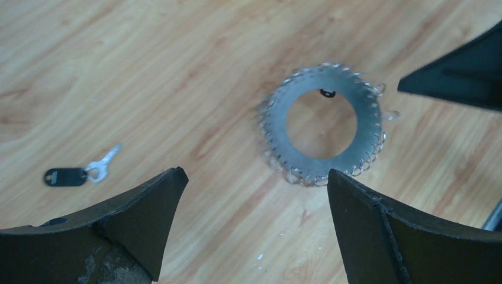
Question: Robot, is the thin silver key located at (98, 165) under 10 cm from your finger tips? Reply YES or NO.
Answer: NO.

Question: Give me the range from the camera to the black tag located at (67, 177). Answer in centimeters. Just the number.
Answer: 30.0

Question: need to line the fingers up with the black tag located at (67, 177), which way, left or right?
Answer: left

